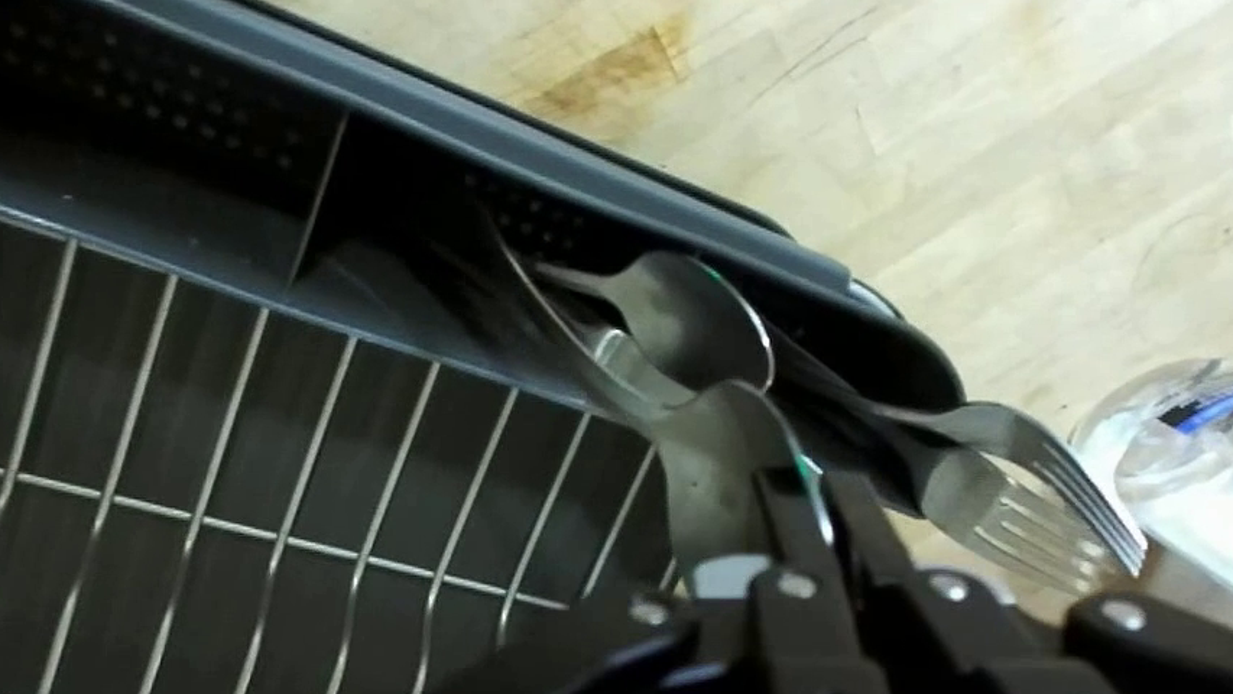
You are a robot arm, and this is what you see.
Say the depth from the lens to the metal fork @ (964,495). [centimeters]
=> 32.2
